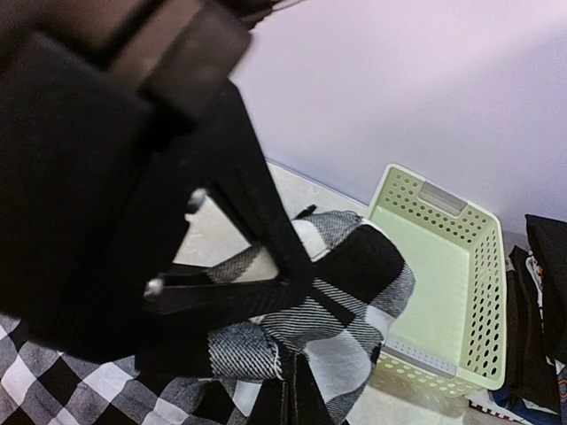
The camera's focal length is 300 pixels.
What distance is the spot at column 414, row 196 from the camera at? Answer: Approx. 45.5cm.
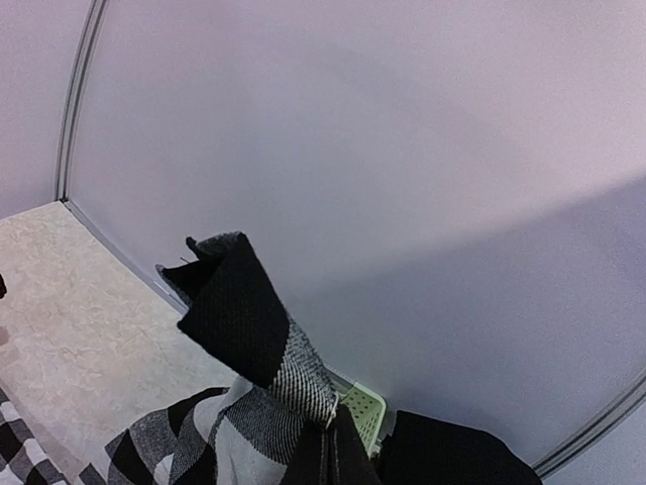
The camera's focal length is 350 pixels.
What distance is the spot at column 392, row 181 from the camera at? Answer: Approx. 42.1cm.
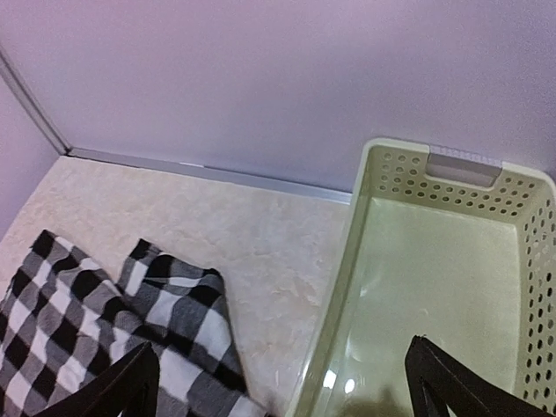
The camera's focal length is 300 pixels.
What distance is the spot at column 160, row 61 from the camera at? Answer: Approx. 29.2cm.
